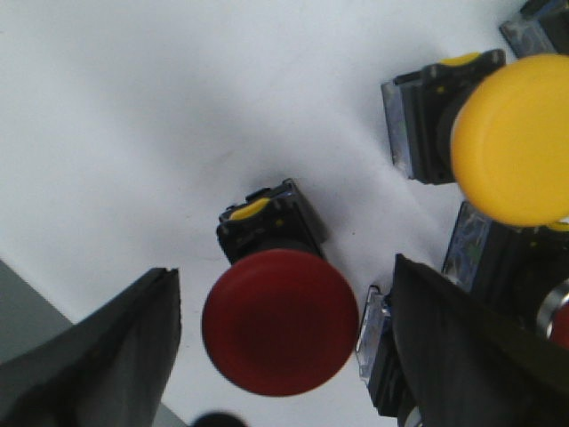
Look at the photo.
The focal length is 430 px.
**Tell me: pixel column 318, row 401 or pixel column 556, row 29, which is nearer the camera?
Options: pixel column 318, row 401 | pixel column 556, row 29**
pixel column 556, row 29

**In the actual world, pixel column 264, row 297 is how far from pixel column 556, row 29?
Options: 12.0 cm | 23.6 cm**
12.0 cm

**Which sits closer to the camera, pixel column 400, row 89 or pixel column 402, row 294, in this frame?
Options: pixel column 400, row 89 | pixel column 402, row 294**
pixel column 402, row 294

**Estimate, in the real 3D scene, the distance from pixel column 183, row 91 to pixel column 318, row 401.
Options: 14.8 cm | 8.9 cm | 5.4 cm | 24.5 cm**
14.8 cm

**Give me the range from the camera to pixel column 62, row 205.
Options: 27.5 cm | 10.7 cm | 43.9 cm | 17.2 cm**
17.2 cm

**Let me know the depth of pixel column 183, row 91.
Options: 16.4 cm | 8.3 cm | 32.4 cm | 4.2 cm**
16.4 cm

